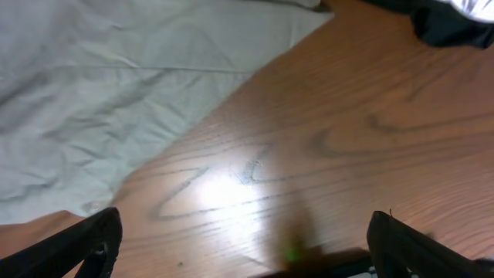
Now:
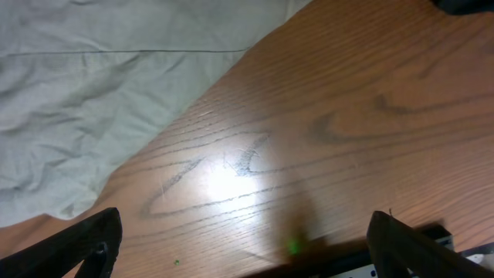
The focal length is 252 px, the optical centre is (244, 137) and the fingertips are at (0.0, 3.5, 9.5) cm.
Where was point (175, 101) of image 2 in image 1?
[191, 113]
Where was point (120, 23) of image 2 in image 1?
[149, 44]
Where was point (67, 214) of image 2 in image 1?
[85, 212]
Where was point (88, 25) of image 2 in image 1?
[124, 45]
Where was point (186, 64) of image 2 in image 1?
[202, 81]
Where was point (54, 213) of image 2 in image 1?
[73, 210]
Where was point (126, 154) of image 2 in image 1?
[145, 157]
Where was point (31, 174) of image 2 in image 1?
[59, 173]
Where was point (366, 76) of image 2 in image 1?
[359, 97]
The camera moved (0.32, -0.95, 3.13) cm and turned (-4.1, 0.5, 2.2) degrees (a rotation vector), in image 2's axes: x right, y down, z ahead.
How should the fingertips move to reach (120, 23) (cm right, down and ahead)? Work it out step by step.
Match in image 1: (149, 44)
Lens distortion: small
Corrected for the turn = (149, 44) rotated by (4.1, -0.5, -2.2) degrees = (140, 26)
Shift in x = 140 − 120 = 20 px
Pixels from centre = 140 − 244 = -104 px
Depth = (focal length × move right − pixels from centre × move ahead) ÷ shift = (252 × 0.32 − (-104) × 3.13) ÷ 20 = (80.64 − (-325.52)) ÷ 20 = 406.16 ÷ 20 = 20.3 cm
Right of the camera ≈ -10.2 cm
Down from the camera ≈ -9.4 cm
Offset = (right, down, depth) − fingertips = (-10.2, -9.4, 20.3) − (0.0, 3.5, 9.5) = (-10.2, -12.9, 10.8) cm
If I closed now, would that point be between the fingertips? no
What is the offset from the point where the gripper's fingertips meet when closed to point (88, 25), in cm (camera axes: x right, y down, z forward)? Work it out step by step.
Match in image 1: (124, 45)
Lens distortion: small
Corrected for the turn = (124, 45) rotated by (4.1, -0.5, -2.2) degrees = (114, 28)
Shift in x = 114 − 88 = 26 px
Pixels from centre = 114 − 244 = -130 px
Depth = (focal length × move right − pixels from centre × move ahead) ÷ shift = (252 × 0.32 − (-130) × 3.13) ÷ 26 = (80.64 − (-406.9)) ÷ 26 = 487.54 ÷ 26 = 18.8 cm
Right of the camera ≈ -11.8 cm
Down from the camera ≈ -8.5 cm
Offset = (right, down, depth) − fingertips = (-11.8, -8.5, 18.8) − (0.0, 3.5, 9.5) = (-11.8, -12.0, 9.3) cm
If I closed now, would that point be between the fingertips? no
